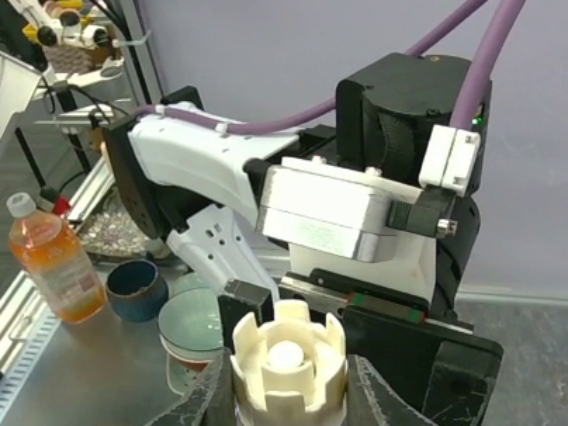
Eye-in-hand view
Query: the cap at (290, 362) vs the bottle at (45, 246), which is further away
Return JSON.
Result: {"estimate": "bottle"}
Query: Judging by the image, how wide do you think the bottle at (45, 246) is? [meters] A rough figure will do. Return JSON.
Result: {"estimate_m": 0.08}
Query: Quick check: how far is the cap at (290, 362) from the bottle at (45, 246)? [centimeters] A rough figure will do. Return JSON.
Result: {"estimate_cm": 67}
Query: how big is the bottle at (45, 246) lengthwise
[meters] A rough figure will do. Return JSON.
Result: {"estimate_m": 0.20}
